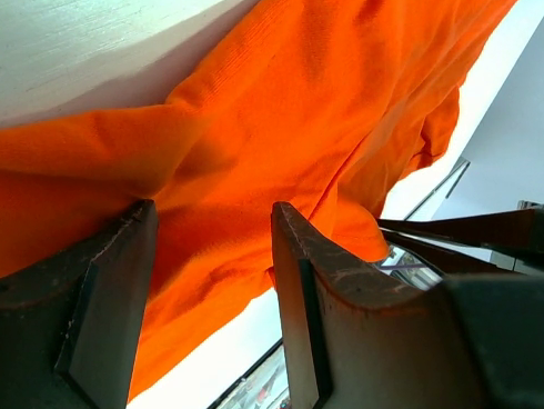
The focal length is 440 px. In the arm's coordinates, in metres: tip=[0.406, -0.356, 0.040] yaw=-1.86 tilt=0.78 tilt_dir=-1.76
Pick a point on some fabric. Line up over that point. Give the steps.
Fabric: at (325, 98)
Spot straight below the gripper: (195, 196)
Offset right in the picture ≈ 0.059 m
Offset up in the picture ≈ 0.016 m
Picture right, in the arm's axes = (cos(yaw), sin(yaw)) = (cos(-1.86), sin(-1.86)) = (-0.285, -0.958)
Picture up, in the arm's axes = (-sin(yaw), cos(yaw)) = (0.958, -0.285)
Move = offset right × picture right + offset up × picture up = 0.059 × (-0.285, -0.958) + 0.016 × (0.958, -0.285) = (-0.001, -0.061) m
New position = tip + move = (0.406, -0.356) + (-0.001, -0.061) = (0.405, -0.417) m
Length of the move = √((-0.001)² + (-0.061)²) = 0.061 m
Lined up already (within 0.02 m)? 0.061 ≥ 0.02, so no
